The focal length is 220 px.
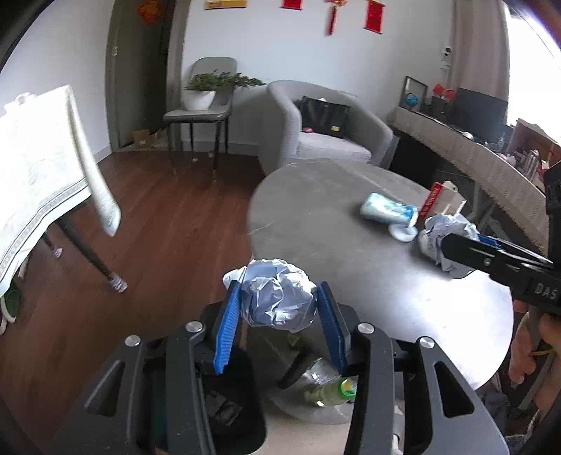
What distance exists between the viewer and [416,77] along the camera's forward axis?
114.4 centimetres

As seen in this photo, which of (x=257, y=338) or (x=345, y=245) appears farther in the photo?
(x=257, y=338)

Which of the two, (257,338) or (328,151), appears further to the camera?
(328,151)

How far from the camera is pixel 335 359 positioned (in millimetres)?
71

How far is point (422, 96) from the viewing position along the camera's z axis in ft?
4.02

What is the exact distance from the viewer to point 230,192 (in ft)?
4.06

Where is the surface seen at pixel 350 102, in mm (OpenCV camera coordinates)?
(481, -875, 1207)

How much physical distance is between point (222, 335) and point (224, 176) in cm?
141.2

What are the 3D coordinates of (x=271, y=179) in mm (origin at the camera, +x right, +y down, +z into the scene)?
(-11, -81, 325)

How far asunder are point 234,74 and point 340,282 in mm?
1579

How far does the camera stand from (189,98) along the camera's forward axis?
3.550 feet

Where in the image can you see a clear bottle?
(328, 387)

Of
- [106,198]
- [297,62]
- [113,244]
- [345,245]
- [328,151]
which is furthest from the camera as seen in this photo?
[297,62]

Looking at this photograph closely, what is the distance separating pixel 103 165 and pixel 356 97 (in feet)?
7.32

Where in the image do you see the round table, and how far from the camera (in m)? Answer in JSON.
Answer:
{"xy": [316, 210], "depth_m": 0.277}

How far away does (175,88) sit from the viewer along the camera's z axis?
1.30 meters

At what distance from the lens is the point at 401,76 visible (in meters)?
1.17

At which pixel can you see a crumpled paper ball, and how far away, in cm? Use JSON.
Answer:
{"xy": [277, 298], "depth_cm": 10.8}

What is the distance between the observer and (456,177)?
1.18 m

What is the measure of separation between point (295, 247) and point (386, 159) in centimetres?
157.2

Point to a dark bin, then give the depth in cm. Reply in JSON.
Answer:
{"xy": [228, 403], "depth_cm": 43.5}
